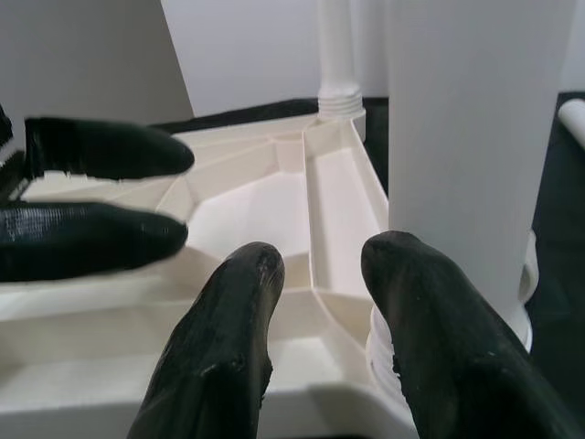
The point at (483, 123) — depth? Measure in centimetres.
Depth: 8 cm.
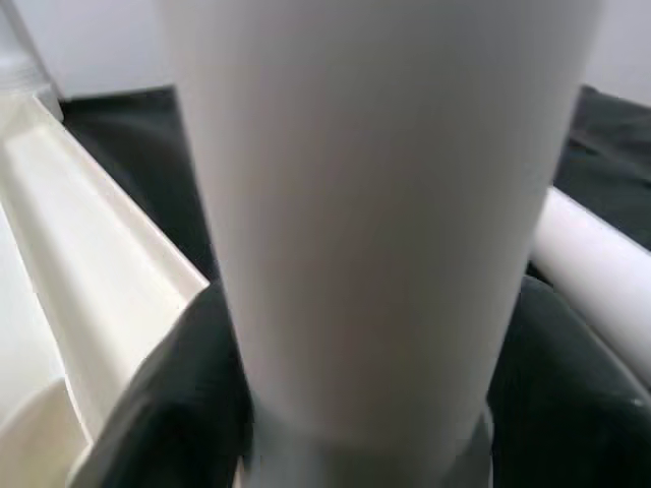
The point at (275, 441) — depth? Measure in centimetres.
Depth: 6 cm.
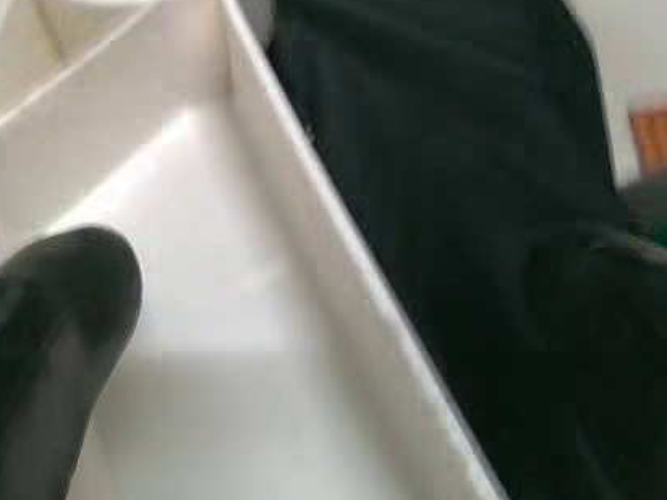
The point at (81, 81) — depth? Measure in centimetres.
Depth: 13 cm.
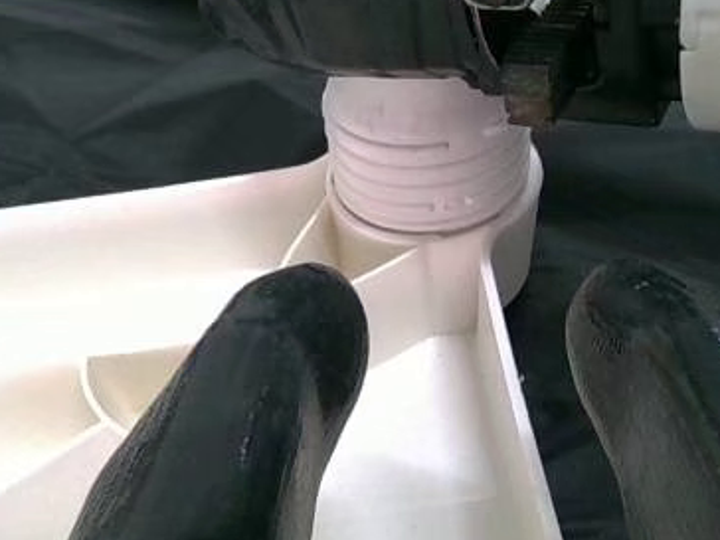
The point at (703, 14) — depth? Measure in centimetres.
Depth: 11 cm.
